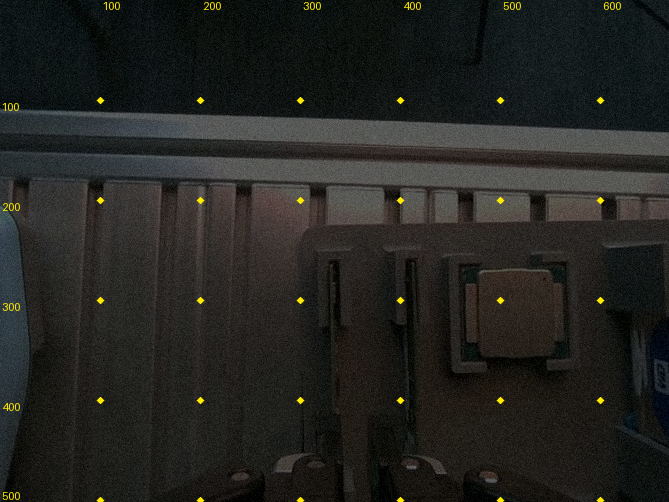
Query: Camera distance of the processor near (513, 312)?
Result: Roughly 217 mm
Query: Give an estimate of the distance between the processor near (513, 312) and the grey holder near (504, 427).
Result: Roughly 62 mm
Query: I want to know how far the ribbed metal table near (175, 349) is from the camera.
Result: Roughly 236 mm
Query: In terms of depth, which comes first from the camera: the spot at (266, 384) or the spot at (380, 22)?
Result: The spot at (266, 384)
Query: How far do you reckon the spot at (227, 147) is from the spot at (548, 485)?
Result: Roughly 246 mm
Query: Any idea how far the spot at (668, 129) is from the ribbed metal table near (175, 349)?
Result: Roughly 1355 mm
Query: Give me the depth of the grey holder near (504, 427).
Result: Roughly 227 mm
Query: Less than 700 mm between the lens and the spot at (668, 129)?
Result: No
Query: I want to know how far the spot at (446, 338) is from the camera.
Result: Roughly 228 mm
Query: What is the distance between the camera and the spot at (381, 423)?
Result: Roughly 143 mm
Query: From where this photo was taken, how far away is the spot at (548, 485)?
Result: Roughly 227 mm
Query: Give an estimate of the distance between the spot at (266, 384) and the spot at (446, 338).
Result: Roughly 97 mm
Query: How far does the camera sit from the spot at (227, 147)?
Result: Roughly 243 mm
